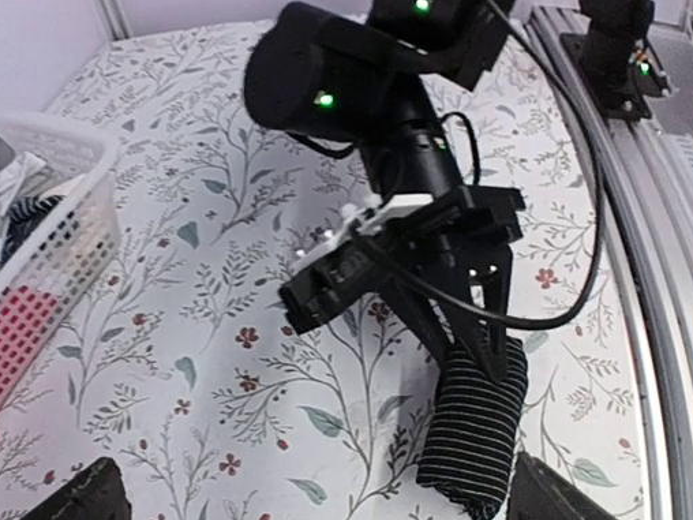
1. Where is the cloth @ (467, 457) left-right relative to the gripper fingers, and how far in centimetres?
right: 8
2. how far is the cloth @ (467, 457) in front of gripper along the direction its pointing
Answer in centimetres. Number only.
9
